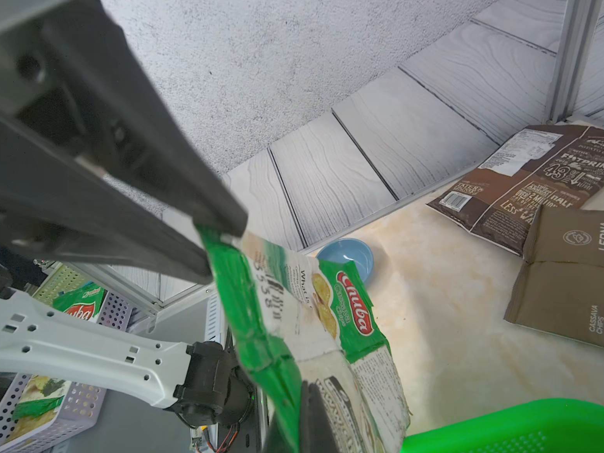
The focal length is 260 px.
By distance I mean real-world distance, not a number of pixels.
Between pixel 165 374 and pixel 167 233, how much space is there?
0.959ft

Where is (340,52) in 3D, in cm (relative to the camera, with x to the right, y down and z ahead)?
(6.1, -26.2, 43.9)

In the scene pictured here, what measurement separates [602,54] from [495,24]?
18.4cm

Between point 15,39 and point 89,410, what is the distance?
26.69 inches

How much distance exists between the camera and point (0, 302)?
23.3cm

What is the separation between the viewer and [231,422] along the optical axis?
38.1 centimetres

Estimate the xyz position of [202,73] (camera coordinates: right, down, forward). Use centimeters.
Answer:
(-15.8, -22.4, 42.4)

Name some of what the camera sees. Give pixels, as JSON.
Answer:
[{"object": "green chip bag", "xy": [335, 316]}]

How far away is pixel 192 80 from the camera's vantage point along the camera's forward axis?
0.428m

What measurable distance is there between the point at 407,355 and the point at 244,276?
1.188ft

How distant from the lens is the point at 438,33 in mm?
444

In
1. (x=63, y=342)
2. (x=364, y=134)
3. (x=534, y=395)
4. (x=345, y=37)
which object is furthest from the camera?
(x=364, y=134)

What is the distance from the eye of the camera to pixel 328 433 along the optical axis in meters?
0.066

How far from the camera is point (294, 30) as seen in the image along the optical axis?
1.346 ft

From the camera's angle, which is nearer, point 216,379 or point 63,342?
point 63,342

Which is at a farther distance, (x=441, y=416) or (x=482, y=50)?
(x=482, y=50)

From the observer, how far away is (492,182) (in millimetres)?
457

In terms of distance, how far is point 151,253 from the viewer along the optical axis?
9.1 cm
